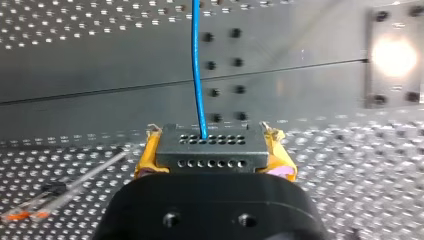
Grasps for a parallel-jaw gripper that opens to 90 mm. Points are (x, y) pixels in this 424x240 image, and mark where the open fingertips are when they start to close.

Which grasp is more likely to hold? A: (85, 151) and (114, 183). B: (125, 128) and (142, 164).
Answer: A

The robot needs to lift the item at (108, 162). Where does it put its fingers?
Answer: [[96, 157], [108, 175]]

